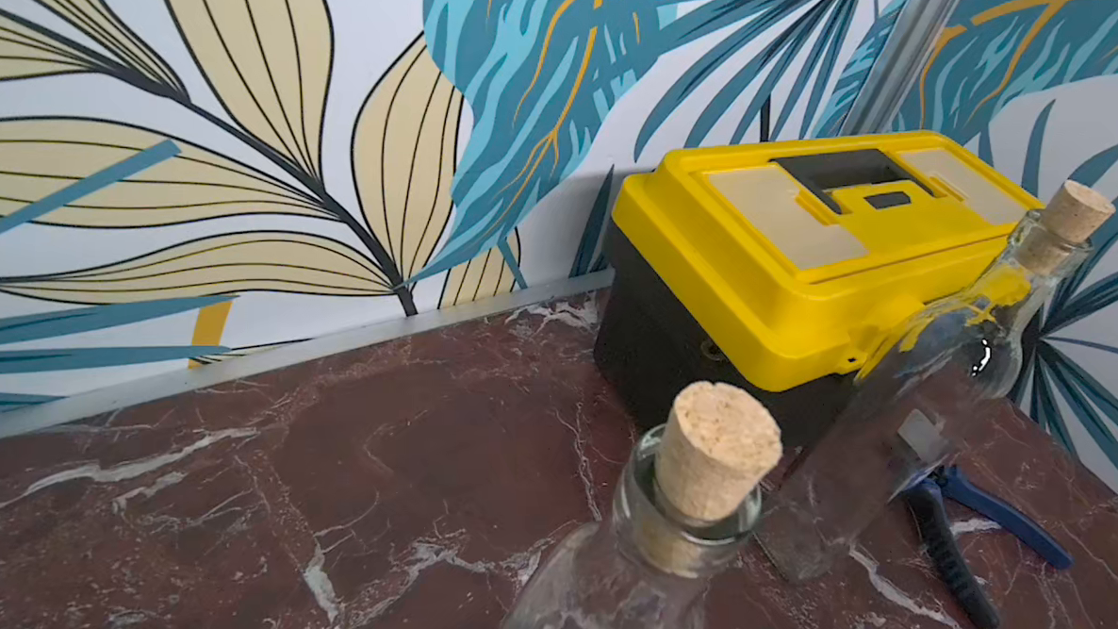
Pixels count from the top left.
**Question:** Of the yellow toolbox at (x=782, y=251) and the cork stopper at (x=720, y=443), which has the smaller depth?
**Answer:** Between the cork stopper at (x=720, y=443) and the yellow toolbox at (x=782, y=251), the nearer to the camera turns out to be the cork stopper.

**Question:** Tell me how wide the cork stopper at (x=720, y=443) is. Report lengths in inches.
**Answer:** The real-world width of the cork stopper at (x=720, y=443) is close to 1.1 inches.

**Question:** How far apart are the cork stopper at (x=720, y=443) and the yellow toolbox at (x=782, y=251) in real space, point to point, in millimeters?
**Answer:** As the crow flies, the cork stopper at (x=720, y=443) to the yellow toolbox at (x=782, y=251) is 276 millimeters.

